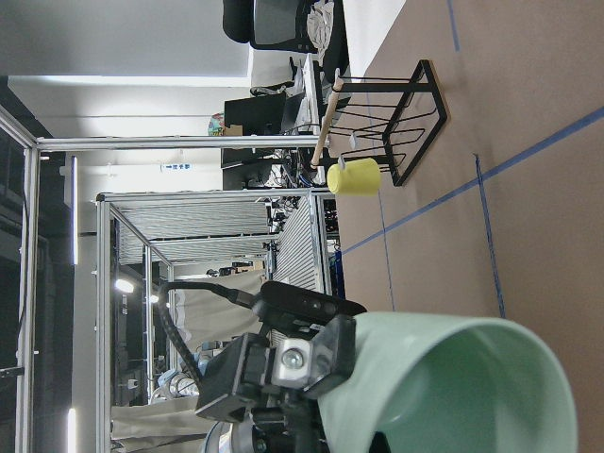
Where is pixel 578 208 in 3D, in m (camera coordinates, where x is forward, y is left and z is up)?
(0.458, -0.290, 0.018)

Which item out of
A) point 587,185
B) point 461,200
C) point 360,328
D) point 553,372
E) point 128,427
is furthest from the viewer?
point 128,427

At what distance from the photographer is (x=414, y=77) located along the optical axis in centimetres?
79.9

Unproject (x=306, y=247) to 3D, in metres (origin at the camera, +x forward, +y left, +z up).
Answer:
(2.307, -0.016, -0.120)

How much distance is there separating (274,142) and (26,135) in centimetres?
72.4

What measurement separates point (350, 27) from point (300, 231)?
3.867 ft

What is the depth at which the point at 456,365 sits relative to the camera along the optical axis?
185 mm

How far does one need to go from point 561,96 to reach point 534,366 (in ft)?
1.39

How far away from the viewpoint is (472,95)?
0.64m

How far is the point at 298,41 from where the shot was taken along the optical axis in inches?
132.25

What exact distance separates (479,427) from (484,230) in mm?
491

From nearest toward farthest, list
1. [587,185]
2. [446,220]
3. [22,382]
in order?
[587,185], [446,220], [22,382]

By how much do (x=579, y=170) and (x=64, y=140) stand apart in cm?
135.4

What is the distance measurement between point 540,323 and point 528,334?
1.470 ft

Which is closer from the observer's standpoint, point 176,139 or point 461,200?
point 461,200

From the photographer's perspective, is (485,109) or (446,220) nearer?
(485,109)

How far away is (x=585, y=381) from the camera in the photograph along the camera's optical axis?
461mm

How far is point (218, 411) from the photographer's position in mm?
208

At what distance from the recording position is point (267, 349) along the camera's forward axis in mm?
188

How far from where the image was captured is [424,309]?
2.750ft

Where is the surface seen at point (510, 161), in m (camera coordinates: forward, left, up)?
(0.564, -0.268, 0.082)

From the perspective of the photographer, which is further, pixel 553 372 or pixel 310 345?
pixel 310 345

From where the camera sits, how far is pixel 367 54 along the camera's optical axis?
1.36 metres
